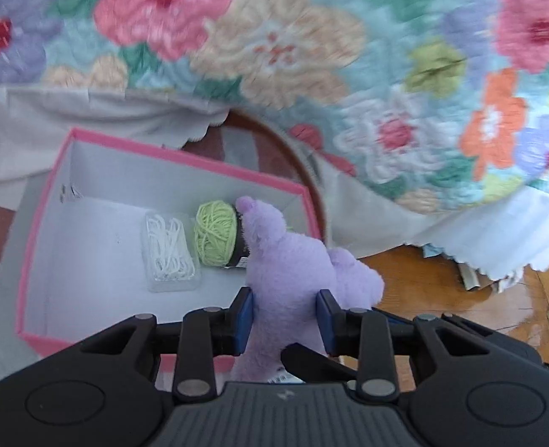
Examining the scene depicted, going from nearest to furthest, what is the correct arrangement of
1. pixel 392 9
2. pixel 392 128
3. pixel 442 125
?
1. pixel 392 9
2. pixel 442 125
3. pixel 392 128

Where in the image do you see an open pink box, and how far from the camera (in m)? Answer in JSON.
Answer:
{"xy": [45, 216], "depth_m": 0.222}

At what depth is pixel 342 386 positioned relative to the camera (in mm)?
61

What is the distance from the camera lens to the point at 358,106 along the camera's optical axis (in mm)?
306

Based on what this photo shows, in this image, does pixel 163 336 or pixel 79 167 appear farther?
pixel 79 167

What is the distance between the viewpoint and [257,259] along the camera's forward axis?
0.149 metres

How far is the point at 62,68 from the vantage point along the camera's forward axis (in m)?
0.251

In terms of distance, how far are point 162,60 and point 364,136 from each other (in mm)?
240

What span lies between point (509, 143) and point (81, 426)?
20.61 inches

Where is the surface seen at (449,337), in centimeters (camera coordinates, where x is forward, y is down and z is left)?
(8.0, 3.5, -5.2)

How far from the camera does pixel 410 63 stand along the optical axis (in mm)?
255

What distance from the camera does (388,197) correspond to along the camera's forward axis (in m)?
0.409

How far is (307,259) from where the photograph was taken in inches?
5.86

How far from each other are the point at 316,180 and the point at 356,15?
0.222 metres

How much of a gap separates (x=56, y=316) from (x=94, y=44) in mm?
285

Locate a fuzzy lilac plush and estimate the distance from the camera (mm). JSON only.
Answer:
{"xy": [285, 275], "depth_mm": 144}

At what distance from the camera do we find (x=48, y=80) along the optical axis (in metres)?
0.248

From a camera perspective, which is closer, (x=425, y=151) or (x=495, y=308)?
(x=425, y=151)

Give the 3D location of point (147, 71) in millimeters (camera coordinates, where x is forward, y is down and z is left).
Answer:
(300, -168, 142)
